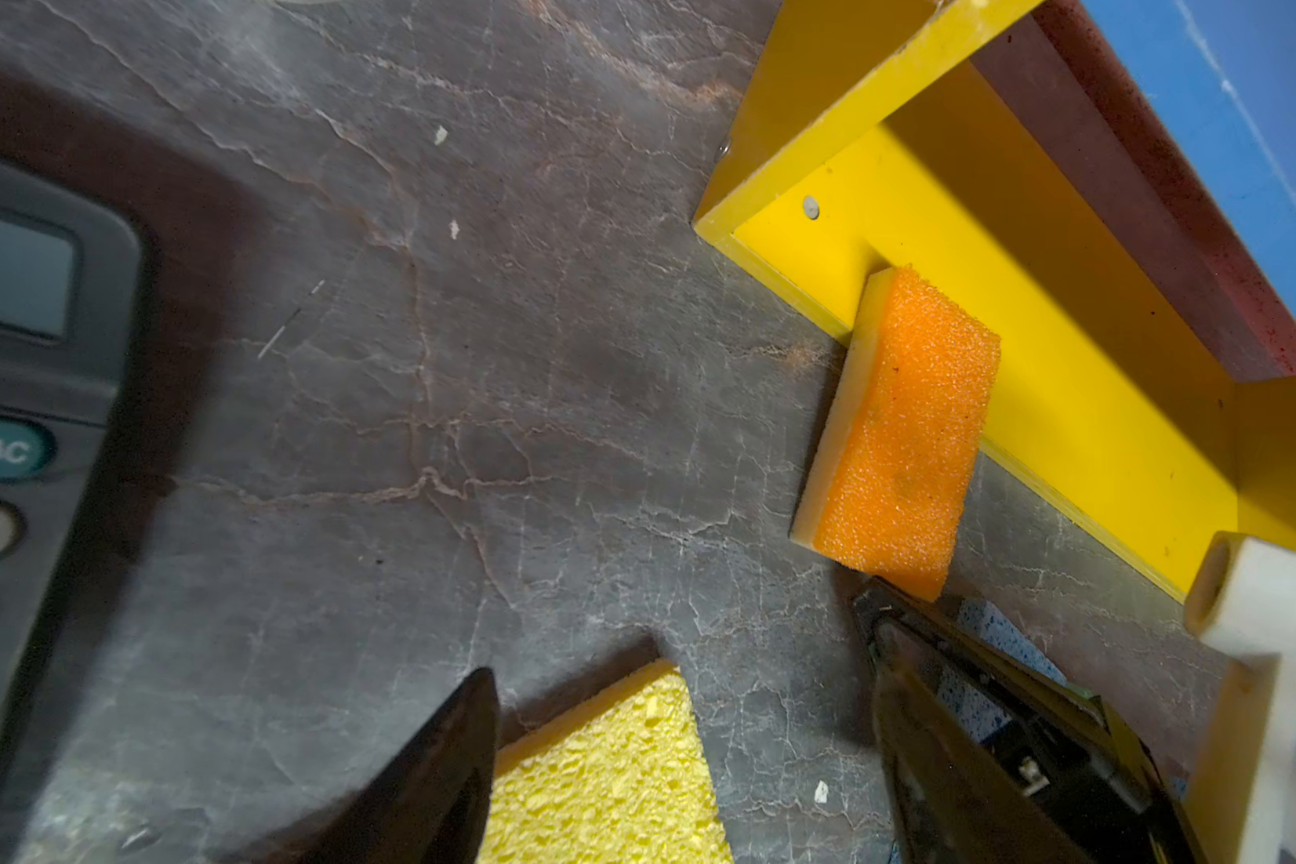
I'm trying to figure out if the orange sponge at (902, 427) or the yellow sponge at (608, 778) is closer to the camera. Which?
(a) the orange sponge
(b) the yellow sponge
(b)
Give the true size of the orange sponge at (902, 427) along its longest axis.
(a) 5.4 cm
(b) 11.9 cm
(b)
